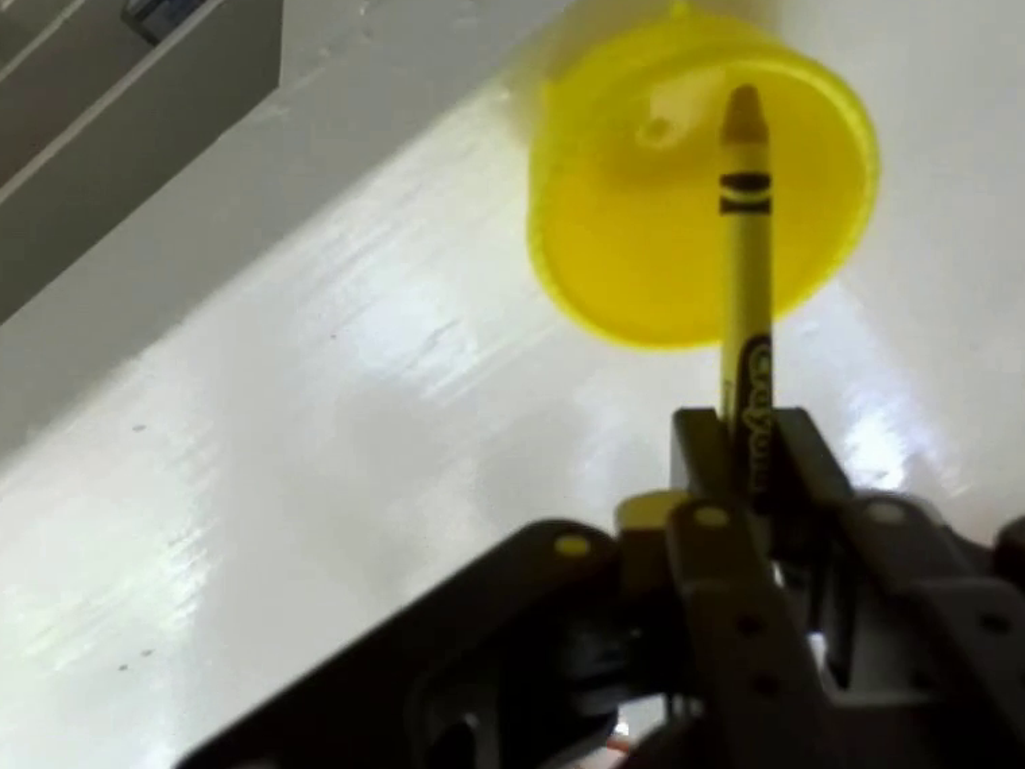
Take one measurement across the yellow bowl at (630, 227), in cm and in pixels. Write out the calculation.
Physical size ≈ 5.9 cm
Edges: (533, 263), (853, 92)
Size in the image = √((853 − 533)² + (263 − 92)²) = 363 px
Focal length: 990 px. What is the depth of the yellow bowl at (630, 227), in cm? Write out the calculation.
Distance from the camera = focal length × physical size ÷ size in the image = 990 × 5.9 ÷ 363 = 16.1 cm
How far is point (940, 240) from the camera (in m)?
0.23
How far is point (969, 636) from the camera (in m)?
0.10
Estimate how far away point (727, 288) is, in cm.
15.6
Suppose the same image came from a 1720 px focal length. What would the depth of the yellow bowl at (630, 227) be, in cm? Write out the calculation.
Distance from the camera = focal length × physical size ÷ size in the image = 1720 × 5.9 ÷ 363 = 28.0 cm
